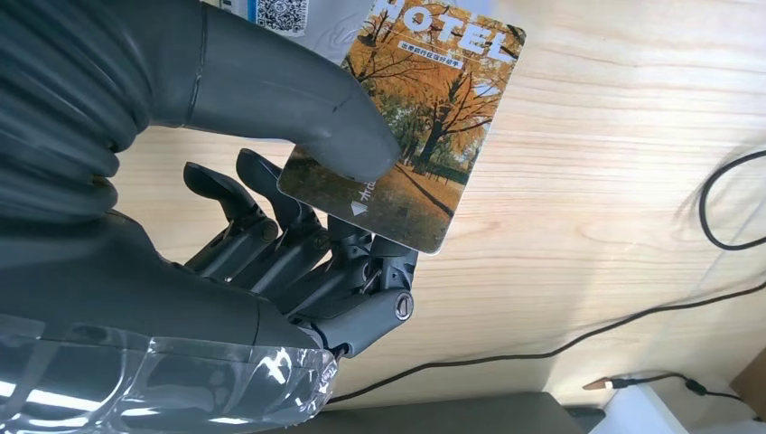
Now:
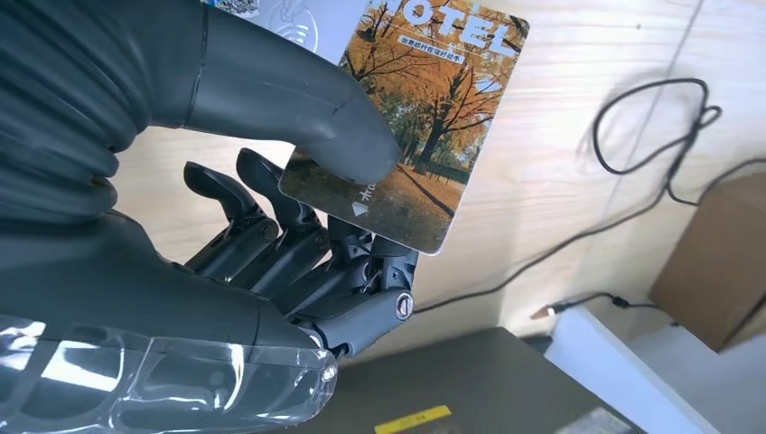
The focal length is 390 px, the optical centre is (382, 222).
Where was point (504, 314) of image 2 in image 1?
[552, 380]
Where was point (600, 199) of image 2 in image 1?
[694, 271]
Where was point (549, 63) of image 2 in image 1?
[661, 109]
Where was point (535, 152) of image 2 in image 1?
[622, 210]
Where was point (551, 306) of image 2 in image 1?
[610, 379]
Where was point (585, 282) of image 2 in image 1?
[656, 359]
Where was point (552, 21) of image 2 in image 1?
[675, 57]
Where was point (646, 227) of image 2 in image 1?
[746, 309]
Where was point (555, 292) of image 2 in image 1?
[618, 365]
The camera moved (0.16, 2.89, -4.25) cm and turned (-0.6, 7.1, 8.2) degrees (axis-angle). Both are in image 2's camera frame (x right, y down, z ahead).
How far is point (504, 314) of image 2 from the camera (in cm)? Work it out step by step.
In image 1: (552, 380)
Lens distortion: small
Corrected for the turn = (552, 380) rotated by (0.6, -7.1, -8.2) degrees = (516, 347)
Shift in y = 347 - 314 = 33 px
Pixels from centre = 347 - 222 = 125 px
Depth = (focal length * move down - pixels from centre * move ahead) / shift = (390 * 2.89 - 125 * (-4.25)) / 33 = (1127.1 - (-531.25)) / 33 = 1658.35 / 33 = 50.3 cm
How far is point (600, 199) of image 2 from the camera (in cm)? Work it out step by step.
In image 1: (694, 271)
Lens distortion: small
Corrected for the turn = (694, 271) rotated by (0.6, -7.1, -8.2) degrees = (625, 225)
Shift in y = 225 - 199 = 26 px
Pixels from centre = 225 - 222 = 3 px
Depth = (focal length * move down - pixels from centre * move ahead) / shift = (390 * 2.89 - 3 * (-4.25)) / 26 = (1127.1 - (-12.75)) / 26 = 1139.85 / 26 = 43.8 cm
